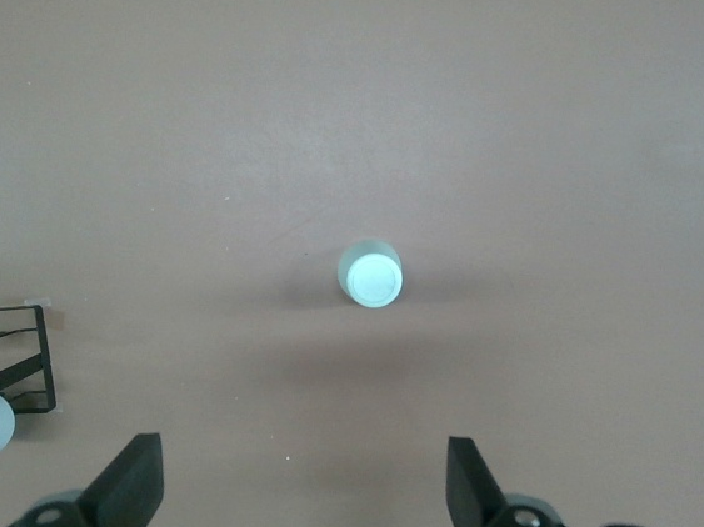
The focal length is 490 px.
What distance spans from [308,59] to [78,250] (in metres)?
0.348

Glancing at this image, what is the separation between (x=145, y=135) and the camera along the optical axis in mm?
550

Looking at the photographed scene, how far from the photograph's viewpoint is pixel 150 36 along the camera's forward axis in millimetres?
538

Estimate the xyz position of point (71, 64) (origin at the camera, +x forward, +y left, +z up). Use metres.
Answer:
(0.539, 0.317, 0.225)

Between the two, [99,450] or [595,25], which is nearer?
[595,25]

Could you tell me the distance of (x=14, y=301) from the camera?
566mm

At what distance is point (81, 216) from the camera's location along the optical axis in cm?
55.8

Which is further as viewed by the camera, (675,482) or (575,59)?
(675,482)

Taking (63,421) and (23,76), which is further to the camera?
(63,421)

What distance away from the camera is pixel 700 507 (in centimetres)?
61.2

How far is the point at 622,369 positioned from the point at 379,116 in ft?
1.386

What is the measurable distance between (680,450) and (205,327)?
1.995 feet

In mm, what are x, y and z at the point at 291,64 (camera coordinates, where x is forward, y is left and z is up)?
(545, 68, 224)

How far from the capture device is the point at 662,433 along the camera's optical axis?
601mm

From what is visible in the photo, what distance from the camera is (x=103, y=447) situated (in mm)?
587

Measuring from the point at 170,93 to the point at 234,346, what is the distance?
11.91 inches

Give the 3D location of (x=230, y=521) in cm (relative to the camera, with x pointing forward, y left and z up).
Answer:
(60.1, 15.4, -32.8)

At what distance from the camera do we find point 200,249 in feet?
1.854

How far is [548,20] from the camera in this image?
0.547 metres

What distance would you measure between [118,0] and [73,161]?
18.7 centimetres

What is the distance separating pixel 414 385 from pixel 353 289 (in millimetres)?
172
